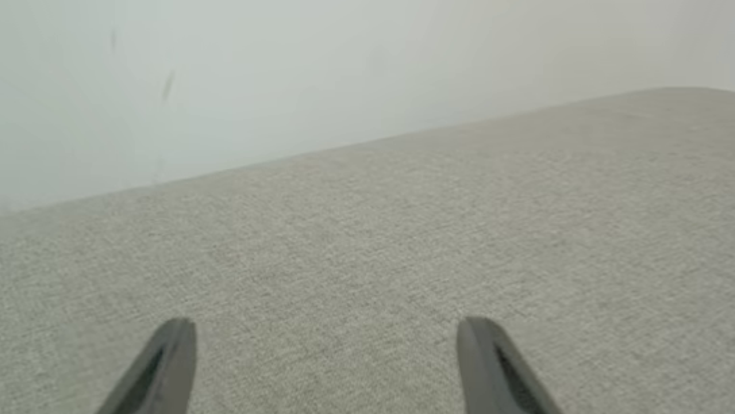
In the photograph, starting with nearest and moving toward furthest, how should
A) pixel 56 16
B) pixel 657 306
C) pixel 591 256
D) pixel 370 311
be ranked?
pixel 370 311 < pixel 657 306 < pixel 591 256 < pixel 56 16

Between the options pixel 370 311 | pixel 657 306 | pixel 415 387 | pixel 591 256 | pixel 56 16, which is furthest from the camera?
pixel 56 16

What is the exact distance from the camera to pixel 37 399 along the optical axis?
6.10 inches

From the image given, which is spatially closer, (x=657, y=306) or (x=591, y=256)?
(x=657, y=306)

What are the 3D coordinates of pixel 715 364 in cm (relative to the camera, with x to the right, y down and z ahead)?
(10.4, 4.7, 20.2)

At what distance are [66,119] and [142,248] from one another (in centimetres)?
13.6

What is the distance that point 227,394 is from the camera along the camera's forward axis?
164mm

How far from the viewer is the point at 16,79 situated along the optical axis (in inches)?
12.30

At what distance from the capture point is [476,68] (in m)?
0.488

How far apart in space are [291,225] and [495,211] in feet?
0.298

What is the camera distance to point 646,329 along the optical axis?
21.6 centimetres

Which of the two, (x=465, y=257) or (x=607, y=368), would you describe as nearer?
(x=607, y=368)

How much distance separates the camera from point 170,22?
0.340 metres

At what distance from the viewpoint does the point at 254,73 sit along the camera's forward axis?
1.243 feet

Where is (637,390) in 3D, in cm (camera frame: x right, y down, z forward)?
(7.5, 5.1, 18.7)

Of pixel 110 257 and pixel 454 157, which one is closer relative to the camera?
pixel 110 257

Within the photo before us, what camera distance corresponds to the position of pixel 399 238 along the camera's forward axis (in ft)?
0.845

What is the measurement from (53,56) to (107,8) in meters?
0.035

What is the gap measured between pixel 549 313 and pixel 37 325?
0.521ft

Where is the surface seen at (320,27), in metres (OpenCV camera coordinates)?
(-0.029, -0.103, 0.395)

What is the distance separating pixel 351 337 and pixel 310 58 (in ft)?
0.795

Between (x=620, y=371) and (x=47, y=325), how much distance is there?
0.547 ft

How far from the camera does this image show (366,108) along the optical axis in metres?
0.444
